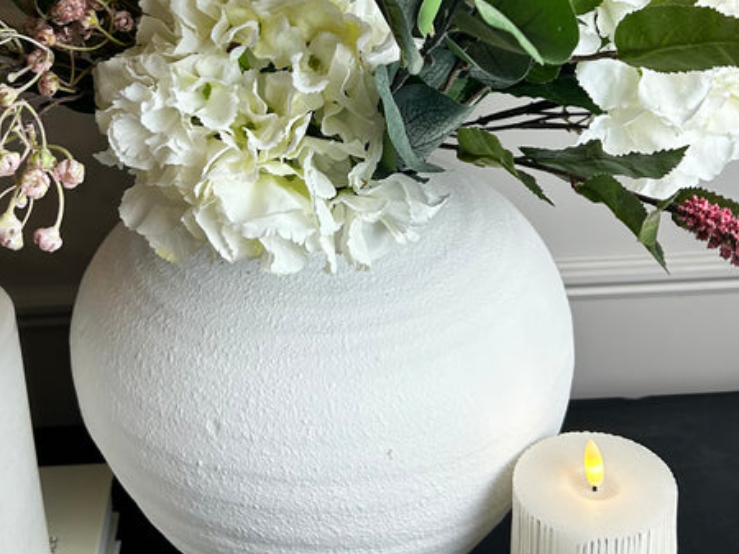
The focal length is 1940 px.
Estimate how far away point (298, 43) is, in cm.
80.7
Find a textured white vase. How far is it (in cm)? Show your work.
Location: (329, 400)
Edge pixels: (97, 443), (570, 359)
Size in the image = √((570 - 97)² + (443 - 359)²) = 480 px
Real size ≈ 22.1 cm
Distance = focal length · real size / size in the image = 1940 · 22.1 / 480 = 89.3 cm
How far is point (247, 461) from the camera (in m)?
0.877
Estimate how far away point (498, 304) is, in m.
0.908
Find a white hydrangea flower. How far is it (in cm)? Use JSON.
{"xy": [253, 99], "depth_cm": 81.0}
